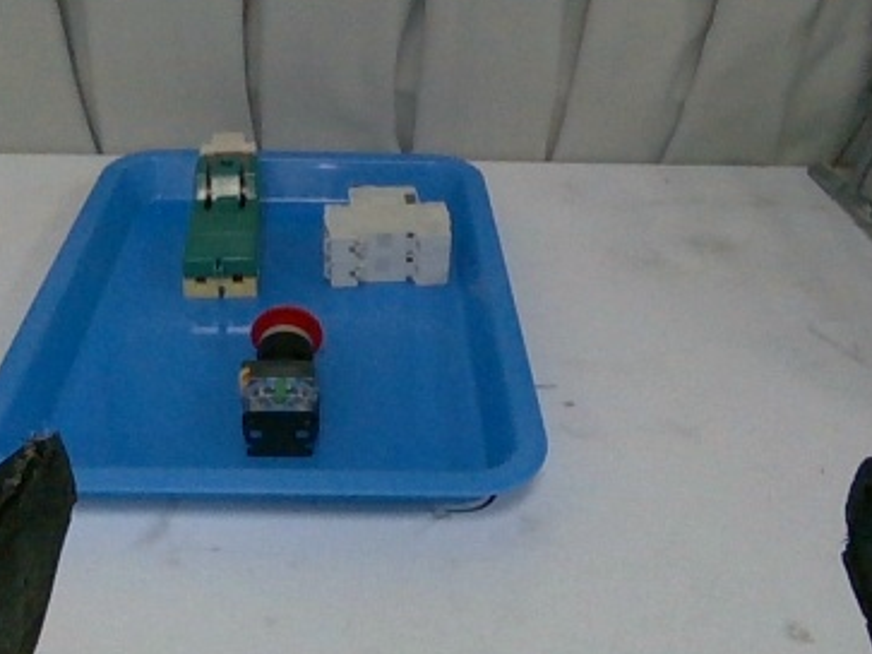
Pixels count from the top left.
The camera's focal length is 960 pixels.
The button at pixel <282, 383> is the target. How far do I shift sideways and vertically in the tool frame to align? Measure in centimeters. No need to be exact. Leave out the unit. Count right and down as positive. -4, 22
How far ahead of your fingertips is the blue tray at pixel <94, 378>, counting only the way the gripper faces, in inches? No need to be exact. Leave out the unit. 13
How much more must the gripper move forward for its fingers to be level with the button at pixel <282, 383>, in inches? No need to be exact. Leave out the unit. 11
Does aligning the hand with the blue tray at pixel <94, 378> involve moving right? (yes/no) no
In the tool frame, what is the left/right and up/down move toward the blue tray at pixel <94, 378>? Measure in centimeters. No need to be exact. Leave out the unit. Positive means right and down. -15, 25
